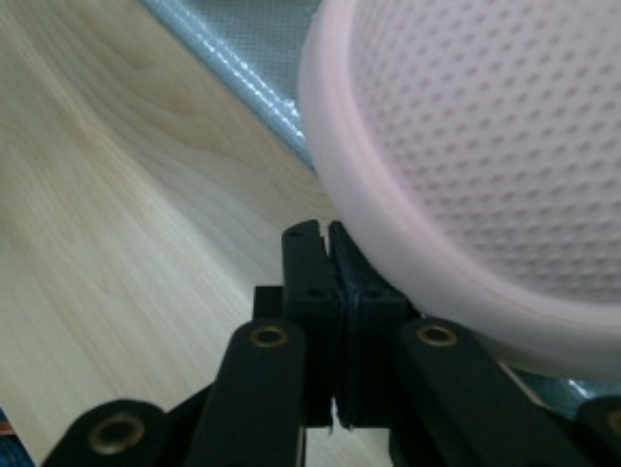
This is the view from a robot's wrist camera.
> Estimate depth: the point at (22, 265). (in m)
0.339 m
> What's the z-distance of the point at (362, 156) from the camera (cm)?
8.2 cm
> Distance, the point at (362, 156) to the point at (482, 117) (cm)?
2.0 cm
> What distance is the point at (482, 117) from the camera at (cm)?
7.5 cm
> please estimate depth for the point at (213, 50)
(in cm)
31.2 cm
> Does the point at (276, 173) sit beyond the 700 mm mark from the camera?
nope
